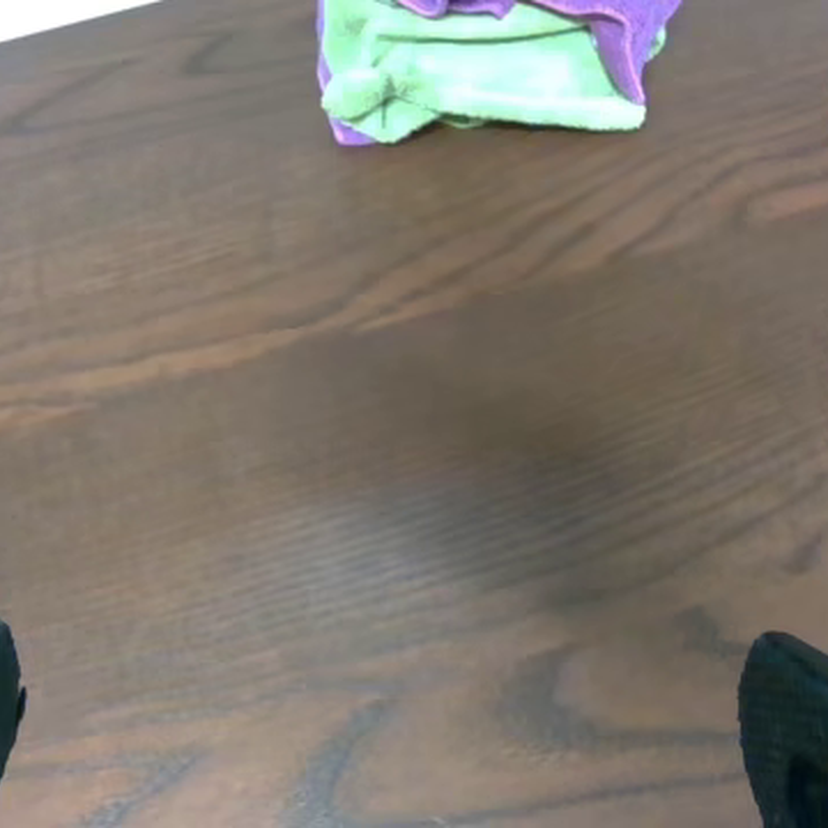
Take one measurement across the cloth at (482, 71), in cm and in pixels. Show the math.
Physical size ≈ 15.4 cm
Endpoints: (332, 71), (603, 71)
Apparent size = 603 − 332 = 271 px
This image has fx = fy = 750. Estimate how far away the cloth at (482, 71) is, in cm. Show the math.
Distance = focal length × physical size ÷ apparent size = 750 × 15.4 ÷ 271 = 42.6 cm
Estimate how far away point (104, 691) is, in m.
0.32
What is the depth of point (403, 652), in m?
0.31
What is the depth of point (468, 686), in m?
0.30
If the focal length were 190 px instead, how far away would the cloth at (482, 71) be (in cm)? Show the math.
Distance = focal length × physical size ÷ apparent size = 190 × 15.4 ÷ 271 = 10.8 cm
